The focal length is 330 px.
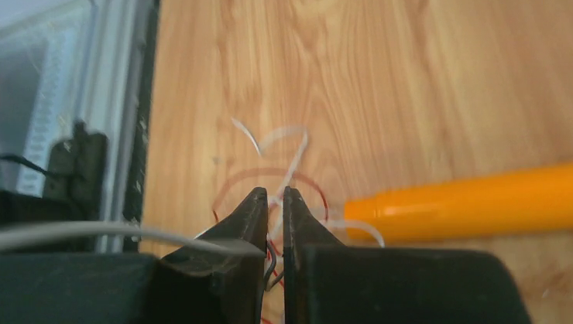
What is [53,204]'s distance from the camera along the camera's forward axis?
28.3cm

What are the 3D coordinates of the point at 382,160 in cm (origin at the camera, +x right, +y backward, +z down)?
(6.7, -23.3, -0.1)

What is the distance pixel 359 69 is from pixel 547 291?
18.4cm

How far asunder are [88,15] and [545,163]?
486 mm

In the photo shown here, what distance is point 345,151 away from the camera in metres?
0.244

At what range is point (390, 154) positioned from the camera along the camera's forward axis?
0.762 ft

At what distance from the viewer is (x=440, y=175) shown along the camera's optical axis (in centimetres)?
21.7

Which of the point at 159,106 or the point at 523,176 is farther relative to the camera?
the point at 159,106

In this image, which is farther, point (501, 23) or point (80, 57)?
point (80, 57)

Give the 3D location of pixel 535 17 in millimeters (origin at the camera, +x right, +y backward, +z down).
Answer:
(171, -225, -100)

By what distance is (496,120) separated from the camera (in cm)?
21.5

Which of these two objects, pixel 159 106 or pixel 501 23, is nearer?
pixel 501 23

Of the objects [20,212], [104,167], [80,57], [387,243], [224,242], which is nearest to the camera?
[224,242]

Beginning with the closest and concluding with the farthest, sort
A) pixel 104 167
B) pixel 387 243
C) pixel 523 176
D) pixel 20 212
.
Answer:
pixel 523 176 → pixel 387 243 → pixel 20 212 → pixel 104 167

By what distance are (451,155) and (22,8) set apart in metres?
0.549

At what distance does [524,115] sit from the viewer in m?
0.210

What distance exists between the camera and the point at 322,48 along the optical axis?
276 mm

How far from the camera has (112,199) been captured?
309 mm

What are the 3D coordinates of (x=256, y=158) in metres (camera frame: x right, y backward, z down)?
(-0.024, -0.268, -0.003)

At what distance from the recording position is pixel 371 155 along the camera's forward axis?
237 mm

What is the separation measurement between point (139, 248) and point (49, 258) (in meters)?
0.278

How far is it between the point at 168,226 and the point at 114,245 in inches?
2.48

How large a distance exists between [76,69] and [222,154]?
23.5cm
